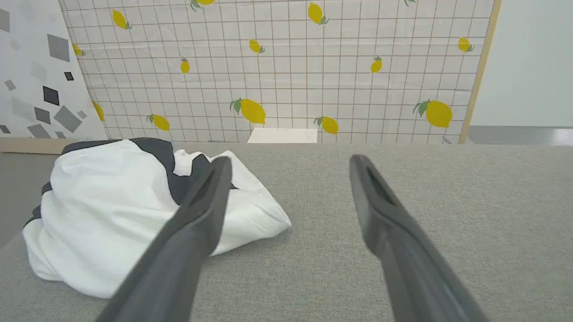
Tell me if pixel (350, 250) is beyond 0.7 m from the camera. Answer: No.
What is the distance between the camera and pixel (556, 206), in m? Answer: ~0.326 m.
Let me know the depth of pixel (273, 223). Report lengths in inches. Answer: ~11.0 in.
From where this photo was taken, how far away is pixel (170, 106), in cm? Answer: ~101.5 cm.
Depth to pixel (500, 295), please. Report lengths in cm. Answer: ~24.4 cm.
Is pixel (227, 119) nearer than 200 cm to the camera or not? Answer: Yes.
